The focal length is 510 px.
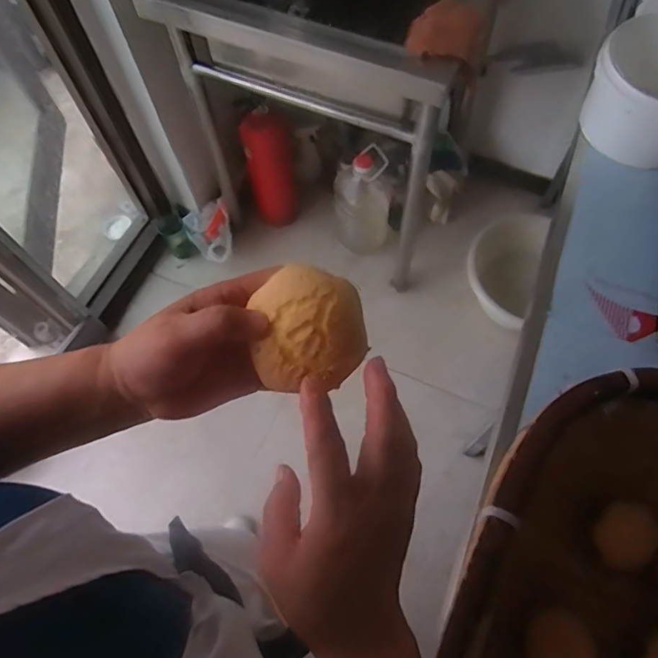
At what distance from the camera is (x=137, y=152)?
1572mm

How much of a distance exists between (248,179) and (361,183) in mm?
351

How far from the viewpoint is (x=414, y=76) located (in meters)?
0.829

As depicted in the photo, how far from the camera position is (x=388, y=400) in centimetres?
28.3

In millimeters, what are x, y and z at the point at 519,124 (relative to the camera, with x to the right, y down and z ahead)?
(509, -545, 1363)

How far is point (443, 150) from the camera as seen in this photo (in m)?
1.497

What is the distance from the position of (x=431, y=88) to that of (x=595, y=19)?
593mm

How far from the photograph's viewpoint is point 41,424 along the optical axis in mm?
313

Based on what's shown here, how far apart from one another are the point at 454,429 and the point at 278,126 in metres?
0.896

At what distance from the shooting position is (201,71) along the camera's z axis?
109.8cm

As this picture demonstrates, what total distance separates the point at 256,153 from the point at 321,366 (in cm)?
128.7

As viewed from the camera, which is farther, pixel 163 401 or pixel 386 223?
pixel 386 223

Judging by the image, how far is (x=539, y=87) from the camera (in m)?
1.271

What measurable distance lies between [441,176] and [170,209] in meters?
0.814

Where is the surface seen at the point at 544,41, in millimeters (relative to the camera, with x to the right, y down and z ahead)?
(506, -671, 1196)

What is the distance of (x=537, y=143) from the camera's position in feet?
4.511

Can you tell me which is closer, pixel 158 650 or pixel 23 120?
pixel 158 650

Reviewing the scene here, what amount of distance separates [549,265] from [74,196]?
174.3cm

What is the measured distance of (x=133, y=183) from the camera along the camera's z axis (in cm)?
160.5

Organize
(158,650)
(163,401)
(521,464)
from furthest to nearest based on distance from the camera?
(521,464) → (163,401) → (158,650)

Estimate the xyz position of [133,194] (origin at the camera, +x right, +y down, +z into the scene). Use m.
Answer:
(-0.615, -0.423, 1.650)

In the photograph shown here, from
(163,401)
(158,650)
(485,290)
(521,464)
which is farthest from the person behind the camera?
(485,290)
